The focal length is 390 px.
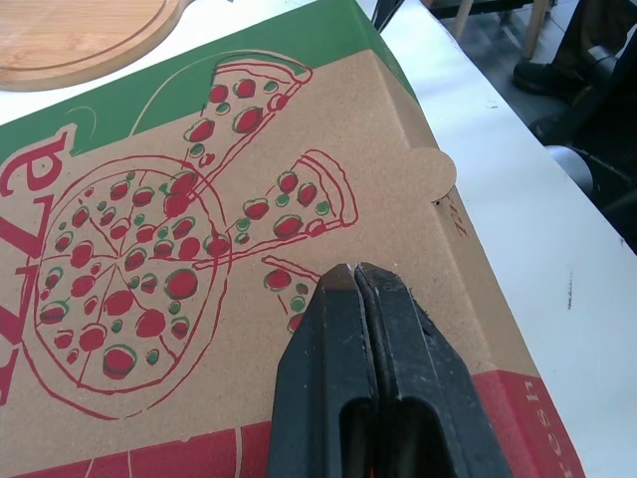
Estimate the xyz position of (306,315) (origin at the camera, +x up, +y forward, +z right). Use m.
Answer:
(-0.017, 0.088, -0.003)

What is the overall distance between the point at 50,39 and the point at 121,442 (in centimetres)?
34.0

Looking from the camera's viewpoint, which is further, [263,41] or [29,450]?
[263,41]

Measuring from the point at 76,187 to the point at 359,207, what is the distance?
11.9cm

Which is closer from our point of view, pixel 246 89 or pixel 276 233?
pixel 276 233

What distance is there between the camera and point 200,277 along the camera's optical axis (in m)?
0.121

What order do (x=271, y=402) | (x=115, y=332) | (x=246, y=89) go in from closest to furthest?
(x=271, y=402) < (x=115, y=332) < (x=246, y=89)

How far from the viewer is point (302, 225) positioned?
0.120 metres

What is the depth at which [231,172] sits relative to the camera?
139mm

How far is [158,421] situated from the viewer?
0.336 ft

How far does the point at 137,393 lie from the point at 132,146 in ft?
0.327

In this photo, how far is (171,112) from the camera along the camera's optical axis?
0.164m

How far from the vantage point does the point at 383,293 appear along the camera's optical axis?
8.1 centimetres

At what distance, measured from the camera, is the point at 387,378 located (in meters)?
0.061

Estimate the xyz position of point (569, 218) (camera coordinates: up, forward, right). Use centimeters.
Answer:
(1.1, 20.2, 13.0)

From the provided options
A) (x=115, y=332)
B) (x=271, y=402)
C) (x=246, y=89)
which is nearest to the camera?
(x=271, y=402)

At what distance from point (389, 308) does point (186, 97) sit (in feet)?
0.444

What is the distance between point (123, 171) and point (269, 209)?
0.070m

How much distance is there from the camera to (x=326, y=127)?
136mm

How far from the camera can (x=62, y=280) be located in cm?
13.6

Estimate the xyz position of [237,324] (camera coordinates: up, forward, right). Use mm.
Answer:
(-24, 110, -23)

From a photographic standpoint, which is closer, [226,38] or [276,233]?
[276,233]

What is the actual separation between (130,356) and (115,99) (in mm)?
124
